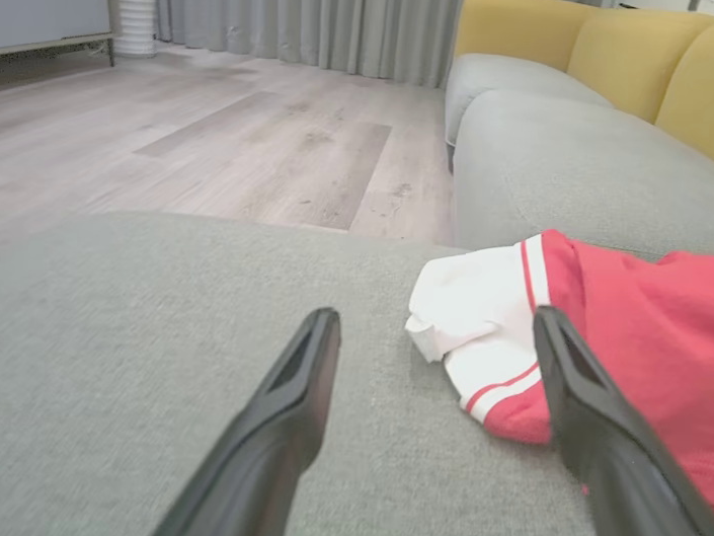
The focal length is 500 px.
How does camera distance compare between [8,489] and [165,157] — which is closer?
[8,489]

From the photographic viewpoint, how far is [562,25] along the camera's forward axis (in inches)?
93.58

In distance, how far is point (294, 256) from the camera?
0.383 metres

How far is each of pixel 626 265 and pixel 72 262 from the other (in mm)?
352

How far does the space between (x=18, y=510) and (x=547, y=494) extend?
0.683 feet

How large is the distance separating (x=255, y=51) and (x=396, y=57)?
0.956 m

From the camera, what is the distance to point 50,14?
2.176 metres

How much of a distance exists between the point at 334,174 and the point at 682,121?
1062 mm

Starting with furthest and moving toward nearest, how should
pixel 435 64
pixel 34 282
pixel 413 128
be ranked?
pixel 435 64 > pixel 413 128 > pixel 34 282

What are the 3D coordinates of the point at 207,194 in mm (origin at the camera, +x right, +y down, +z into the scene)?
(-394, -197, 1408)

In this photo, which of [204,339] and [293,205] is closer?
[204,339]

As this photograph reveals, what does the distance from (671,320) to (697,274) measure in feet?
0.118

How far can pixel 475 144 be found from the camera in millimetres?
1103

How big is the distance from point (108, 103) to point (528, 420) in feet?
7.374

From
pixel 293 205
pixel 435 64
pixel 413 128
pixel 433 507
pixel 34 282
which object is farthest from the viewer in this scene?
pixel 435 64

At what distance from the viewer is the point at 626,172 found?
740 mm

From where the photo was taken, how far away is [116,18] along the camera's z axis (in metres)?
2.611

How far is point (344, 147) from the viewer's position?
193.5cm

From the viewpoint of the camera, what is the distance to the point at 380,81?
3351 mm

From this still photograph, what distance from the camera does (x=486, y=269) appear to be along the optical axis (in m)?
0.300

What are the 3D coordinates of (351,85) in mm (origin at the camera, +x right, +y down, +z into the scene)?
(-21, -1103, 3071)

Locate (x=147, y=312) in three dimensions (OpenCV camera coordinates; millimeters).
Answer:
(-120, 26, 307)
